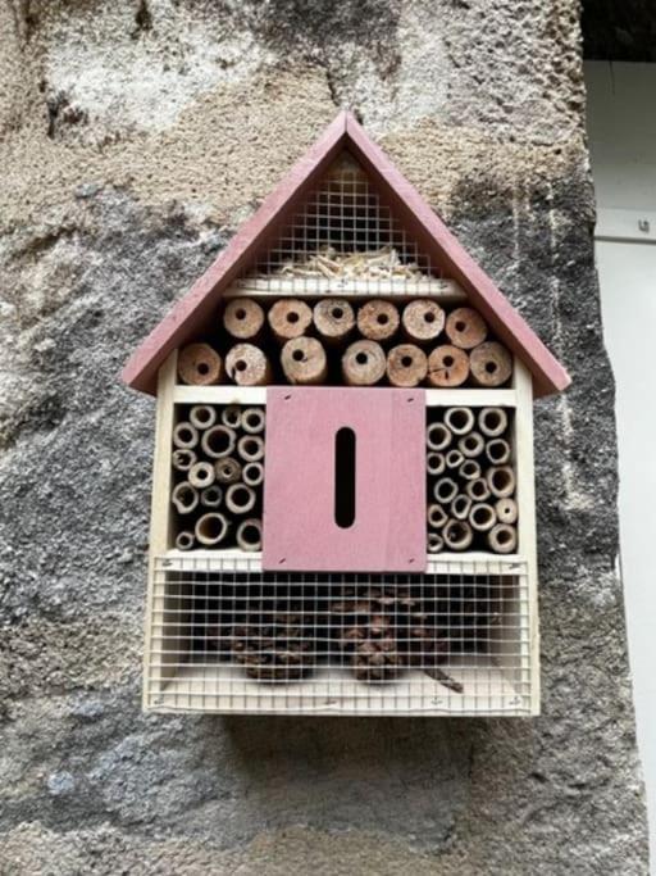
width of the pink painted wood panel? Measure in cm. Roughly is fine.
9
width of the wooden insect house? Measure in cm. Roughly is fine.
22
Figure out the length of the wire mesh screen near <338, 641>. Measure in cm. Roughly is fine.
22
